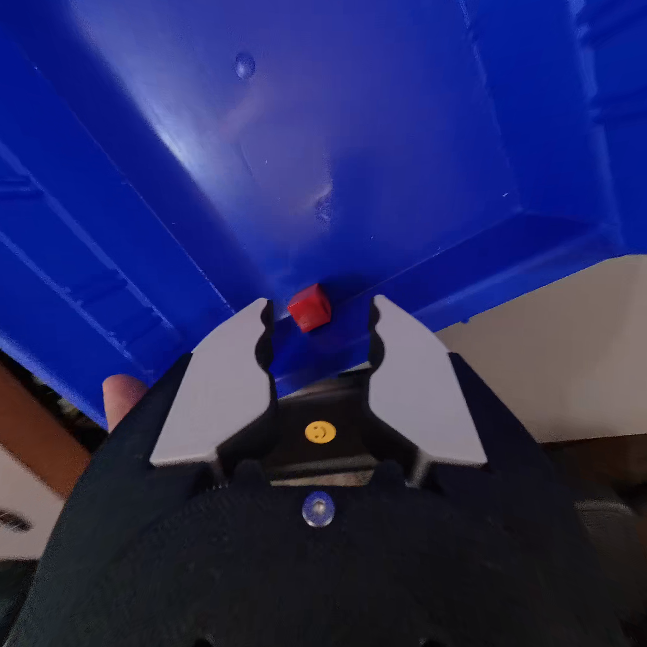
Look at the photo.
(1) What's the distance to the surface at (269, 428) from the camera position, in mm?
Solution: 73 millimeters
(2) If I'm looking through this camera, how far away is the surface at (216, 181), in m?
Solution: 0.15 meters
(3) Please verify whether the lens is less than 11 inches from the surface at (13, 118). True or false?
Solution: true
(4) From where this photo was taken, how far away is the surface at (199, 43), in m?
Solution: 0.13 meters
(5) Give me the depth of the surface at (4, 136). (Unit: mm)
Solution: 113 millimeters
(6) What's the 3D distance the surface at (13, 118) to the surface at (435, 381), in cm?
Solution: 20 centimeters
